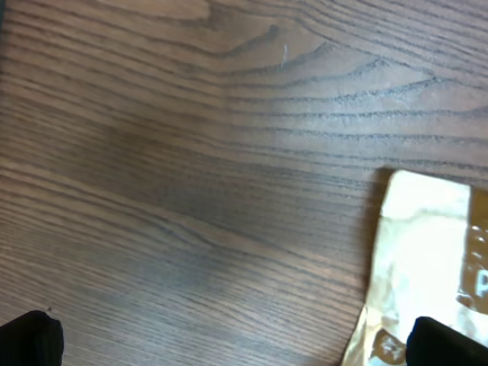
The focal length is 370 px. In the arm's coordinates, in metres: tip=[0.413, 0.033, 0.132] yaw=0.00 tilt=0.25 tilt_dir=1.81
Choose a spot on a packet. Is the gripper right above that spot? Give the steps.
Packet: at (480, 262)
Spot straight below the gripper: (242, 210)
Error right in the picture ≈ 0.148 m
Error up in the picture ≈ -0.029 m
Picture right, in the arm's axes = (cos(yaw), sin(yaw)) = (cos(0.00), sin(0.00)) = (1.000, 0.000)
Picture up, in the arm's axes = (-sin(yaw), cos(yaw)) = (0.000, 1.000)
Move = error right × picture right + error up × picture up = 0.148 × (1.000, 0.000) + (-0.029) × (0.000, 1.000) = (0.148, -0.029) m
Target = tip + move = (0.413, 0.033) + (0.148, -0.029) = (0.561, 0.004) m
Length of the move = √(0.148² + (-0.029)²) = 0.151 m
Lined up (within 0.02 m)? 0.151 ≥ 0.02, so no
